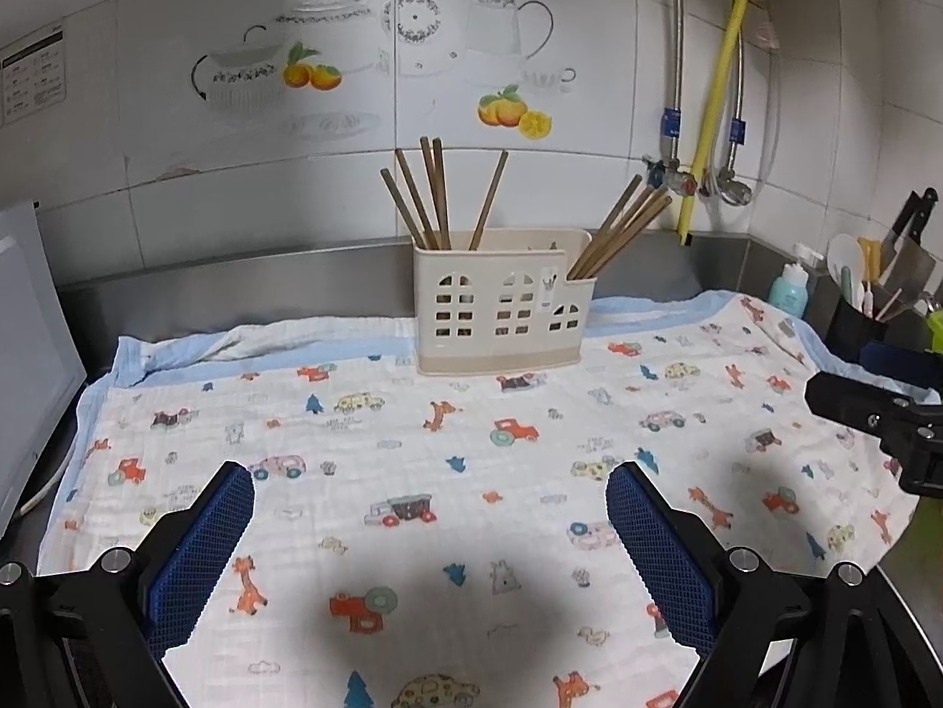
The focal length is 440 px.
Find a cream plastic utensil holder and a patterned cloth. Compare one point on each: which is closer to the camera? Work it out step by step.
Cream plastic utensil holder: pixel (494, 309), depth ≈ 44.2 cm
Patterned cloth: pixel (431, 610), depth ≈ 25.2 cm
Compare the depths: 25.2 < 44.2
Answer: patterned cloth
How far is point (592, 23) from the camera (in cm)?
43.5
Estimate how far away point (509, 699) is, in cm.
19.4
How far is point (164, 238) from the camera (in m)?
0.462
